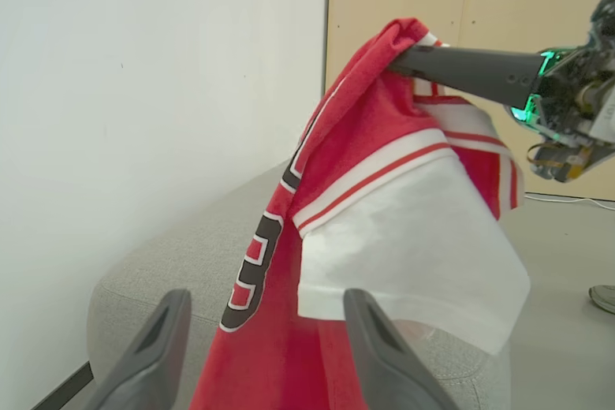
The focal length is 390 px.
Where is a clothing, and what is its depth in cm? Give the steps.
Pixel: (378, 224)
Endpoints: (263, 216), (509, 331)
Size in the image = sqrt((509 - 263)^2 + (331 - 216)^2) = 272 px
True size ≈ 13.5 cm
Distance from the camera = focal length * true size / size in the image = 390 * 13.5 / 272 = 19.4 cm
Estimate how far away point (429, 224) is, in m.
0.180
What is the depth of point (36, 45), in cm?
55.6
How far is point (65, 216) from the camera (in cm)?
66.5
